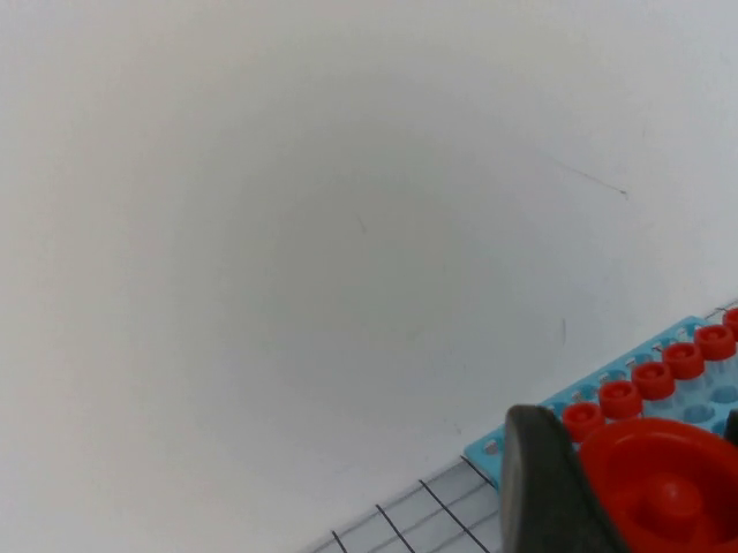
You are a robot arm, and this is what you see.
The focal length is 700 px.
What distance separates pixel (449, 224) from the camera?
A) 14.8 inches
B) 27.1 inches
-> B
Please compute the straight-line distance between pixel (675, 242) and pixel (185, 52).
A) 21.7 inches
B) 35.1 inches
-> A
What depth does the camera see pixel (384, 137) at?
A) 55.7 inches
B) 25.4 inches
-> B
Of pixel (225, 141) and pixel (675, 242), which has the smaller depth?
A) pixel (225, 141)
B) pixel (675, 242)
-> A
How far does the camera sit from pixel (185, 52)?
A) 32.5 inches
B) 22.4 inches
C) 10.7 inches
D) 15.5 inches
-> B
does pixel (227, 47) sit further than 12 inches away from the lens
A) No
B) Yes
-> B
